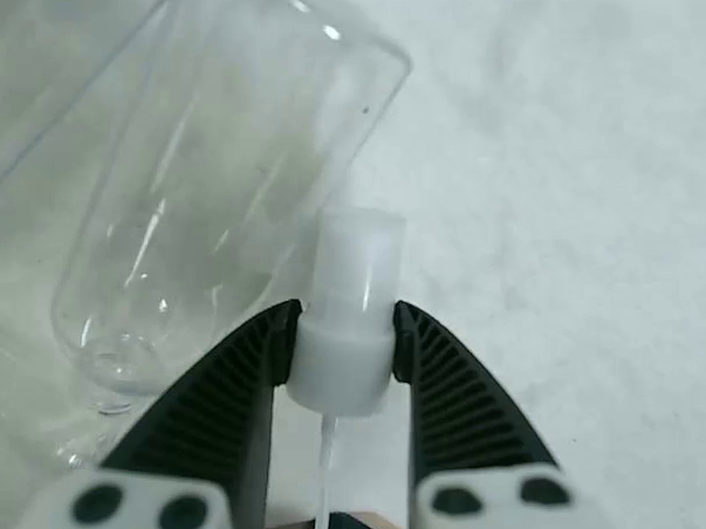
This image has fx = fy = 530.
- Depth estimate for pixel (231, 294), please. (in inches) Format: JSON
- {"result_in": 6.0}
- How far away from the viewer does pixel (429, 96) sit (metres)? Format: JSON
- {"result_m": 0.122}
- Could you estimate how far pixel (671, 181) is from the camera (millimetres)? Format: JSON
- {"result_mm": 129}
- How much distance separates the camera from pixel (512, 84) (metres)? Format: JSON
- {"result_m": 0.120}
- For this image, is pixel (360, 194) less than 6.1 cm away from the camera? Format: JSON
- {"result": false}
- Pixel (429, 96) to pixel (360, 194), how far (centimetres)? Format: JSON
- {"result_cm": 2.9}
